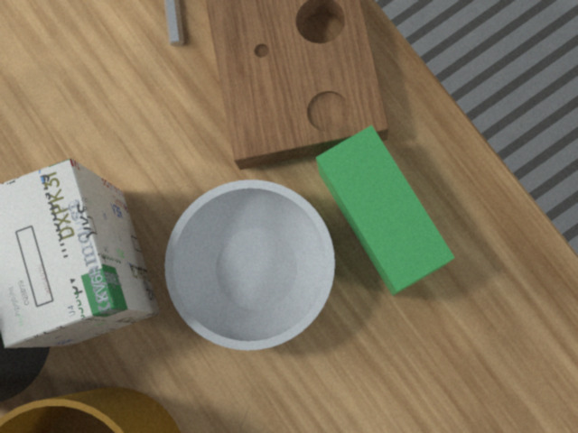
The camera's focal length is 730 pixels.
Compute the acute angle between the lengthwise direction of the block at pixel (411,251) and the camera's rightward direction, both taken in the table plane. Around 60 degrees
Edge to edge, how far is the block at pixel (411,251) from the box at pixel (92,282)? Around 11.5 cm
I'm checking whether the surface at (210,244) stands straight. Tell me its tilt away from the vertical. Around 51 degrees
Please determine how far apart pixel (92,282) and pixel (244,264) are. Around 10.0 cm
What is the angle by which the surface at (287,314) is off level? Around 45 degrees
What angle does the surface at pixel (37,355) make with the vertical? Around 0 degrees
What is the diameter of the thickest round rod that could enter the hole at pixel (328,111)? Around 2.4 cm
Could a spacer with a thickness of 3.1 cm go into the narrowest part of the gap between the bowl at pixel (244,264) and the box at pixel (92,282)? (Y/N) N
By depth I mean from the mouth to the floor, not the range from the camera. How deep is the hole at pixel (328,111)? Around 0.3 cm
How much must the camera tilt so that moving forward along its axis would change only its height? Around 11 degrees
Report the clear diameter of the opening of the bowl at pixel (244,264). Around 8.2 cm
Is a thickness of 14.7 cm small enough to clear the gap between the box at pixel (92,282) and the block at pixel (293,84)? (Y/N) N
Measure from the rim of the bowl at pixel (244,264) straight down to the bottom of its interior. Around 3.0 cm
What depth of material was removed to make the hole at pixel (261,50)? Around 0.3 cm
